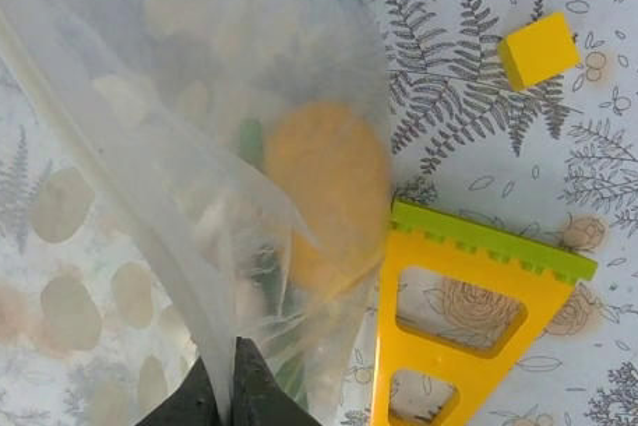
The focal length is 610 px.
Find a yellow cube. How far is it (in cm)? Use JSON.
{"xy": [539, 52], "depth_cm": 27.0}
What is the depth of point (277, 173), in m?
0.292
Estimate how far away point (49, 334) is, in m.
0.380
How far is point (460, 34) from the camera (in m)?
0.299
